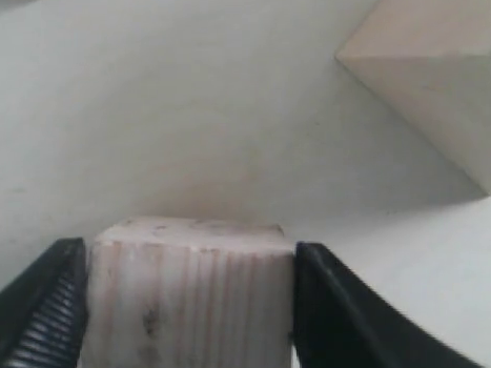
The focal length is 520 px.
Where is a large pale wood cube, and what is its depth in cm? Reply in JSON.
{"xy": [187, 338], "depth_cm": 11.4}
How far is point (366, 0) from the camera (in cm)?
17.2
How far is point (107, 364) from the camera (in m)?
0.115
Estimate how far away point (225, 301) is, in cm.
11.4
